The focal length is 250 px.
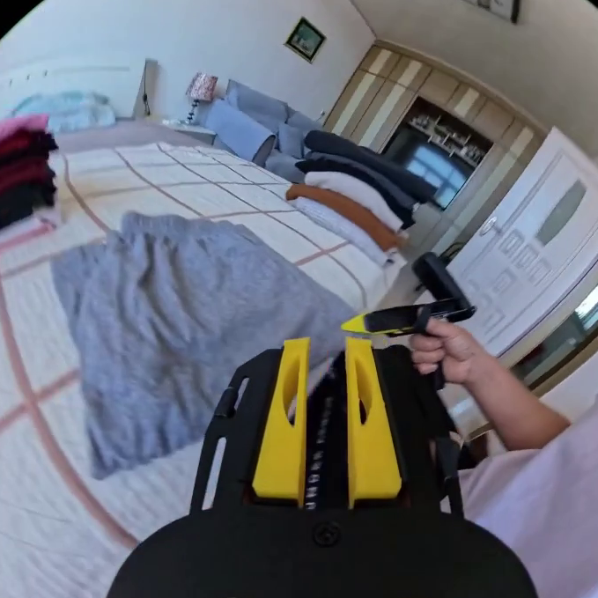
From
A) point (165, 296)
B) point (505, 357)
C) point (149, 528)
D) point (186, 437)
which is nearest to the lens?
point (149, 528)

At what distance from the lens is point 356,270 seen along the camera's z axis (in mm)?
588

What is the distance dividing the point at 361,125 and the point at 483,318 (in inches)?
131.22

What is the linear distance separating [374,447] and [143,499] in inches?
7.76

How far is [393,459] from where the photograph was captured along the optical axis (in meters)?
0.059

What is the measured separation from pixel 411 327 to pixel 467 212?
3.699 meters

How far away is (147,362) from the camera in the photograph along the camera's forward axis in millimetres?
204

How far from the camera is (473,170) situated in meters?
2.780

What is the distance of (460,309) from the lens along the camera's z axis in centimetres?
27.6

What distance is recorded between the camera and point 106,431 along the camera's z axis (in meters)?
0.145

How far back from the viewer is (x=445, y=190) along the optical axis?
3081 millimetres

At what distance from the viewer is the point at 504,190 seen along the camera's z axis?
8.293 ft

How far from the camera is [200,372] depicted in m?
0.228

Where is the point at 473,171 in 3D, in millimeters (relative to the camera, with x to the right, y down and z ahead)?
(2390, -1947, 2773)

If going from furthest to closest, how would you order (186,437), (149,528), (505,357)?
(505,357), (186,437), (149,528)

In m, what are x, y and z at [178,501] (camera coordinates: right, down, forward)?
(-0.110, 0.167, 0.150)

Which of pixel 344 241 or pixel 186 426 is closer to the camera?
pixel 186 426

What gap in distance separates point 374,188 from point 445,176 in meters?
3.412

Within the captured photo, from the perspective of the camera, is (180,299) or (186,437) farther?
(180,299)

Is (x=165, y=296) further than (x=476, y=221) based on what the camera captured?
No

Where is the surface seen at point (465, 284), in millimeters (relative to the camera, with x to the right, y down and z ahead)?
(1436, -185, 1864)

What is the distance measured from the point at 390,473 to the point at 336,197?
28.62 inches

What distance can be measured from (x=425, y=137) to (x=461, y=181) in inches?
33.63
